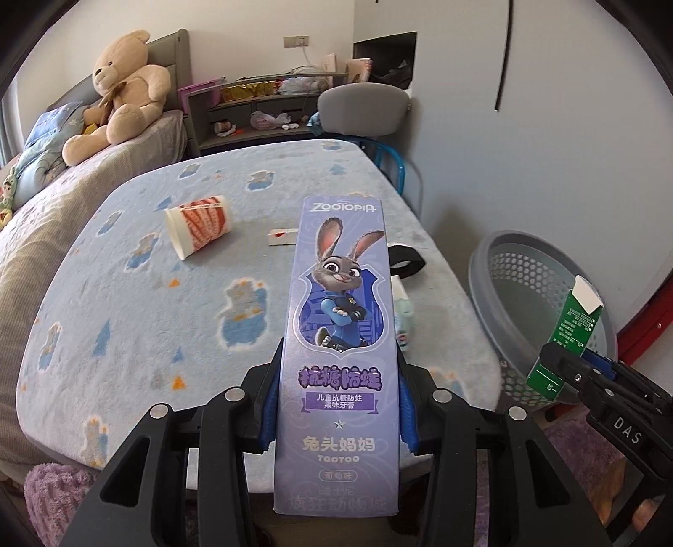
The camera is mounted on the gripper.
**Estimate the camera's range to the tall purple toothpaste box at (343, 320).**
about 101 millimeters

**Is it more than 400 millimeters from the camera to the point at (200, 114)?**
yes

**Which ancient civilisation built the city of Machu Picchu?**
Machu Picchu was built by the Inca civilisation.

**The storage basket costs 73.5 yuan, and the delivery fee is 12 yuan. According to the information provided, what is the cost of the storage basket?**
73.5 yuan

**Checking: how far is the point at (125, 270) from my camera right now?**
about 283 millimeters

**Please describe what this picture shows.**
A gripper holds a purple carton with a cartoon rabbit on it above a cloth-covered table in a bedroom, while a second gripper at the right holds a green box near a grey basket.

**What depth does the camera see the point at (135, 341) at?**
about 215 millimeters

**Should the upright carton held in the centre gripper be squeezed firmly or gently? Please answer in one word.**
Gently

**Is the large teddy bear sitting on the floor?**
No, the teddy bear is sitting on the bed.

